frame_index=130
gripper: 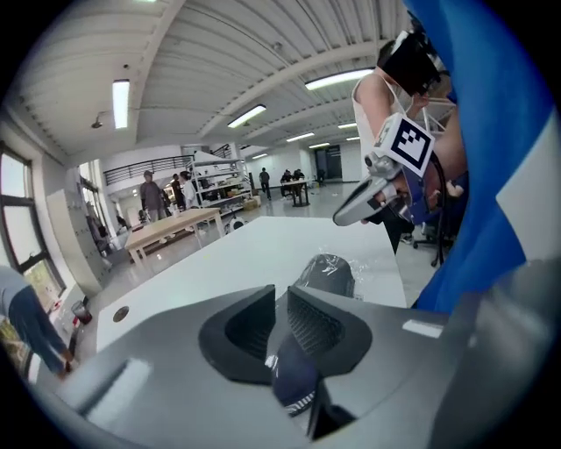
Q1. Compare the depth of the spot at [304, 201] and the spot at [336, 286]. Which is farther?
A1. The spot at [304, 201].

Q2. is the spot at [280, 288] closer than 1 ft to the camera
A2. Yes.

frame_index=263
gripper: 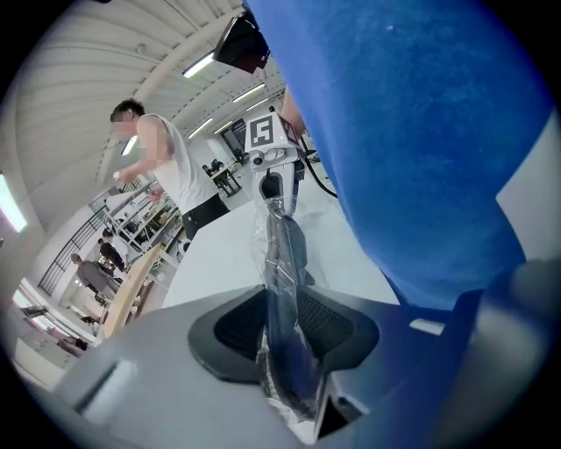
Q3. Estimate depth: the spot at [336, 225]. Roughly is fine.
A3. Around 1 ft.

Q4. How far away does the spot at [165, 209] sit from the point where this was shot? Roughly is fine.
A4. Around 11 ft.

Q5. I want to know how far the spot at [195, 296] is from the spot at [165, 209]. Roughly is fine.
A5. Around 15 ft.

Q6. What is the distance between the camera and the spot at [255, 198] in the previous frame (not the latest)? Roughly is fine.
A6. Around 16 ft.

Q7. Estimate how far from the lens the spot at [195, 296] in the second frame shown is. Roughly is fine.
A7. Around 1 ft.

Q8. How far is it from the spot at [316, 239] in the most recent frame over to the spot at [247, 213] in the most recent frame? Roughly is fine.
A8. Around 1 ft.

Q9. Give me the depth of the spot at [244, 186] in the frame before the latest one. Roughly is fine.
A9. Around 15 ft.

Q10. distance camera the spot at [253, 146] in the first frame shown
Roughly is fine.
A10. Around 18 ft.

